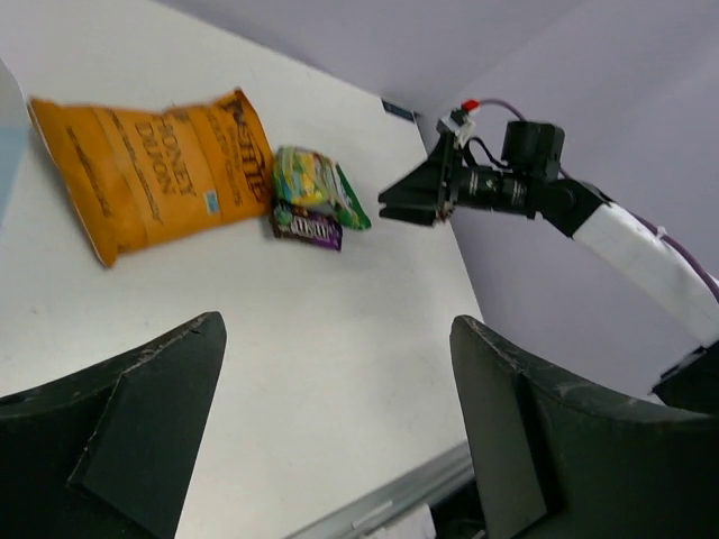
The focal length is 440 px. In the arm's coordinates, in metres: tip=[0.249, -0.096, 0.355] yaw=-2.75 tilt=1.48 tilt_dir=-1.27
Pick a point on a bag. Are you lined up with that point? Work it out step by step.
Bag: pixel (151, 179)
Spot straight below the gripper: (72, 452)
Offset right in the image ≈ -0.019 m, after correcting for the viewing angle (in raw pixels, the point is right of the landing spot)
Offset up in the image ≈ 0.256 m
Image right, in the arm's axes = (cos(yaw), sin(yaw)) = (cos(-2.75), sin(-2.75)) = (-0.924, -0.382)
Image up, in the arm's axes = (-sin(yaw), cos(yaw)) = (0.382, -0.924)
Move = offset right × image right + offset up × image up = -0.019 × (-0.924, -0.382) + 0.256 × (0.382, -0.924) = (0.115, -0.229) m
Goal = tip + move = (0.249, -0.096) + (0.115, -0.229) = (0.364, -0.325) m
Distance to move = √(0.115² + (-0.229)²) = 0.256 m
Lined up (within 0.02 m)? 0.256 ≥ 0.02, so no
